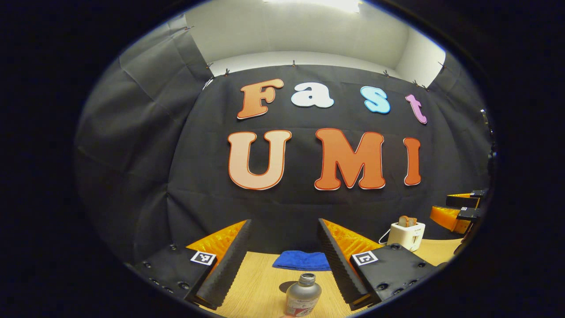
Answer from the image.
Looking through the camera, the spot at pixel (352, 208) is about 563 mm away.
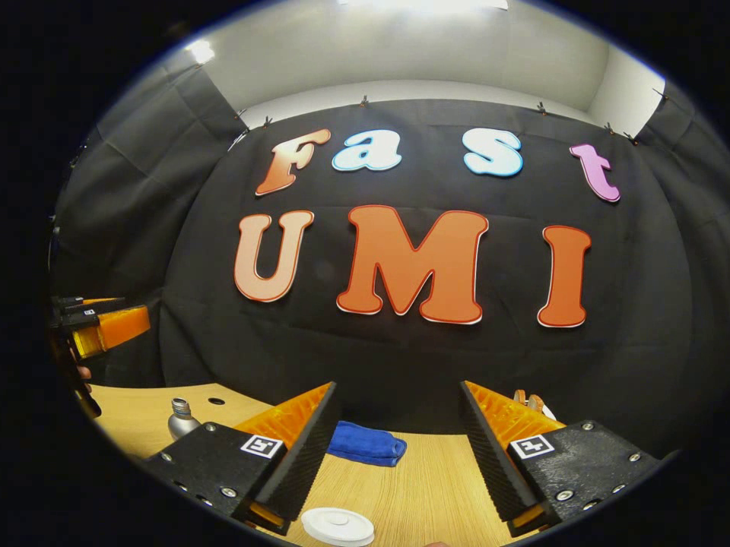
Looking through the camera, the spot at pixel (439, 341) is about 510 mm away.
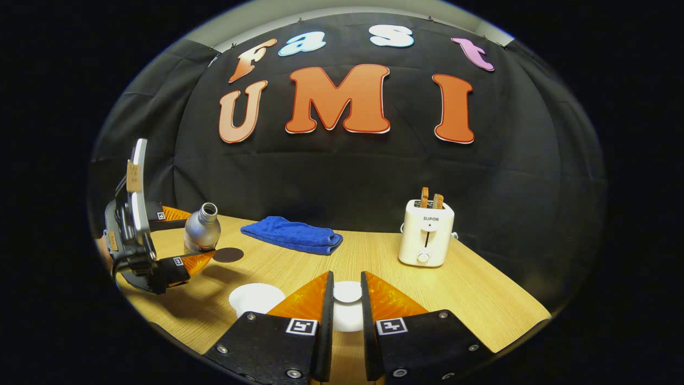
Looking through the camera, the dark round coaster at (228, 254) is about 384 mm away.
